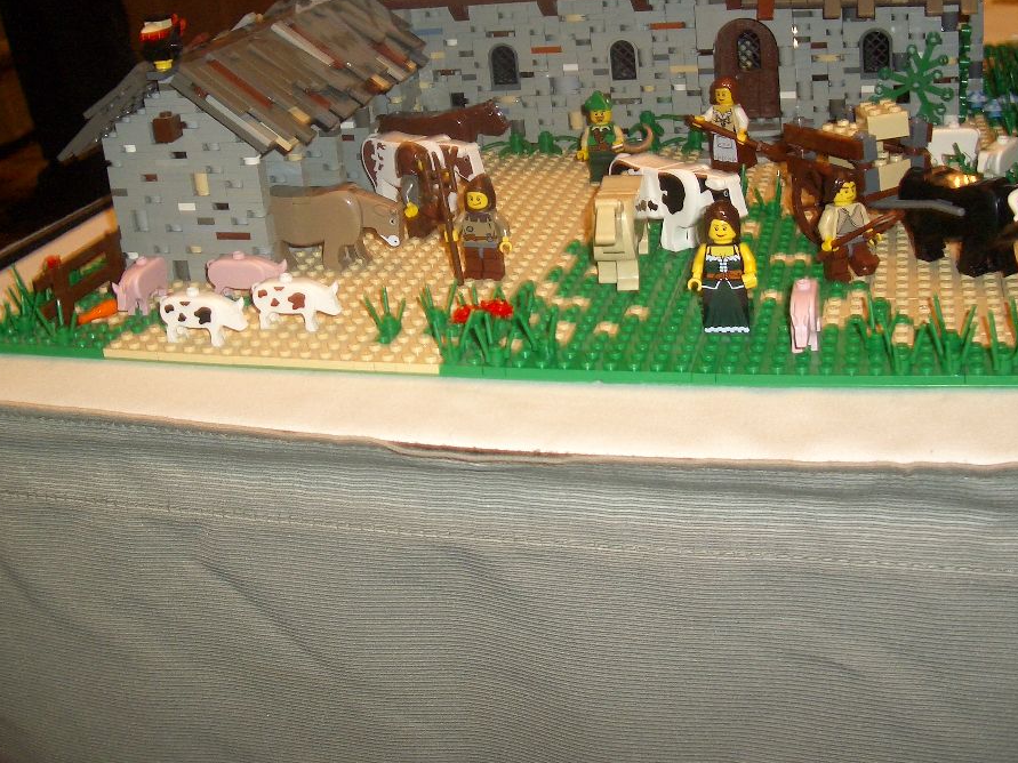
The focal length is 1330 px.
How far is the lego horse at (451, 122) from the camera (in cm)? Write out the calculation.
Opposite edges: (378, 132), (505, 116)
Actual size ≈ 6.5 cm
Apparent size = √((505 − 378)² + (132 − 116)²) = 128 px
Distance from the camera = focal length × actual size ÷ apparent size = 1330 × 6.5 ÷ 128 = 67.5 cm
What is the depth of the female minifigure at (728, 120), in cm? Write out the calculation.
Opposite edges: (712, 82), (740, 174)
Actual size ≈ 4.7 cm
Apparent size = √((740 − 712)² + (174 − 82)²) = 96 px
Distance from the camera = focal length × actual size ÷ apparent size = 1330 × 4.7 ÷ 96 = 65.1 cm
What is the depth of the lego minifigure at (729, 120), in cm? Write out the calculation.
Opposite edges: (713, 81), (740, 175)
Actual size ≈ 4.7 cm
Apparent size = √((740 − 713)² + (175 − 81)²) = 98 px
Distance from the camera = focal length × actual size ÷ apparent size = 1330 × 4.7 ÷ 98 = 63.8 cm
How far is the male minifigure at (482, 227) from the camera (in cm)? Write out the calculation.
Opposite edges: (476, 175), (487, 280)
Actual size ≈ 4.2 cm
Apparent size = √((487 − 476)² + (280 − 175)²) = 106 px
Distance from the camera = focal length × actual size ÷ apparent size = 1330 × 4.2 ÷ 106 = 52.7 cm
